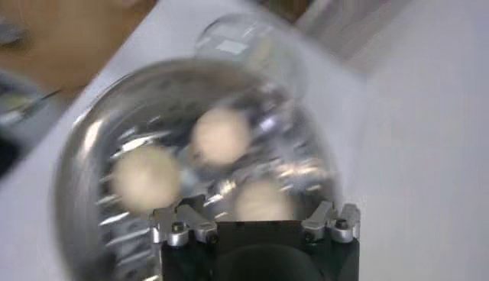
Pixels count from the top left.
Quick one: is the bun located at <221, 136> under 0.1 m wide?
yes

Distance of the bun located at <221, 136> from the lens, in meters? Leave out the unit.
0.337

